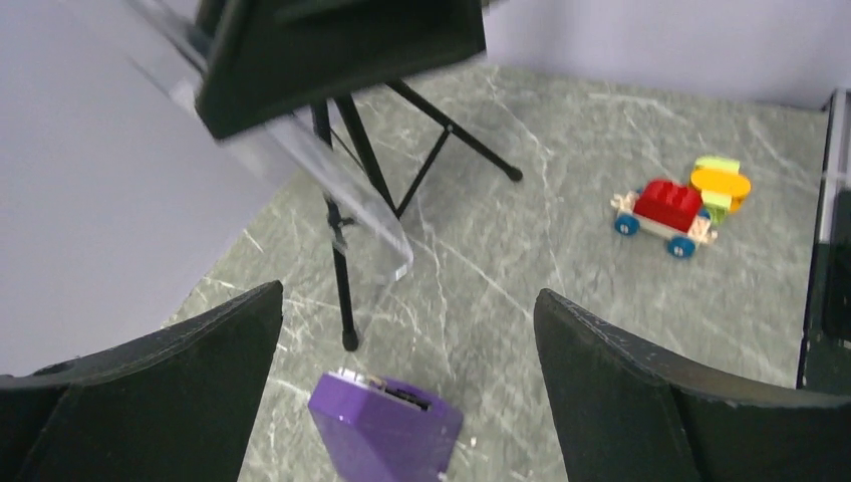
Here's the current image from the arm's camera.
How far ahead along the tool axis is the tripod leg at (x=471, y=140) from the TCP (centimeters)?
35.9 cm

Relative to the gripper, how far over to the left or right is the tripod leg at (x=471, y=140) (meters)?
Right: 0.060 m

